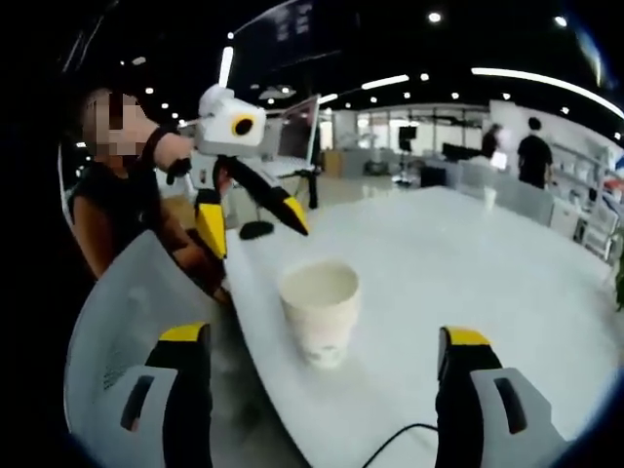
> Find the depth of the spot at pixel (371, 110). I need it in cm. Say it as you would aloud.
Four hundred ninety-three centimetres.
> what is distance of the spot at pixel (464, 283) to the camera
I need it in cm. Say it as you would aloud.
Thirty-two centimetres.
> farther from camera: the spot at pixel (374, 220) than the spot at pixel (409, 173)?
No.
> Out of the spot at pixel (168, 256) and the spot at pixel (481, 185), which is closer in?
The spot at pixel (168, 256).
> how far is the spot at pixel (374, 220) from the spot at pixel (168, 256) in real life
I need it in cm. Say it as you would aloud.
Fifty-four centimetres.
> The spot at pixel (426, 123) is how far from the camera in cm? Say it as you would aloud.
Four hundred forty-seven centimetres.
